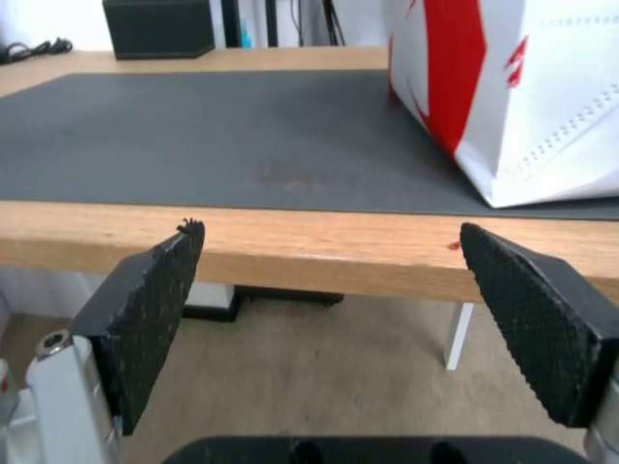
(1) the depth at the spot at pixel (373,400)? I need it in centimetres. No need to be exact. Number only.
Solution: 99
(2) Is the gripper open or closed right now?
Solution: The gripper is open, with its two fingers spread apart.
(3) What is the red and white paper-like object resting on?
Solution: It is resting on a dark mat on top of the table.
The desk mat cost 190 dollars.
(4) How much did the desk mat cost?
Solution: The desk mat cost 190 dollars.
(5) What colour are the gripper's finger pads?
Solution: Black
